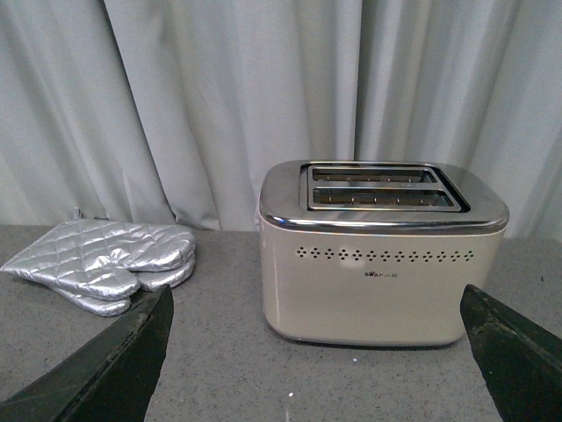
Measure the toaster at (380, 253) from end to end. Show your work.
Physical span ≈ 23.1 cm
Edge pixels: (261, 252), (494, 255)
Span in the image = √((494 - 261)² + (255 - 252)²) = 233 px
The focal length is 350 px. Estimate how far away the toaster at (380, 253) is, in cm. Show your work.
Depth = focal length × physical span / span in the image = 350 × 23.1 / 233 = 34.7 cm
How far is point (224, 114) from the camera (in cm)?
54.9
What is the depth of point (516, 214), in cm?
59.9
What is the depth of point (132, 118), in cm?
53.3
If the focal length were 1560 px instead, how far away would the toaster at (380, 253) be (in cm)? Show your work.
Depth = focal length × physical span / span in the image = 1560 × 23.1 / 233 = 154.7 cm
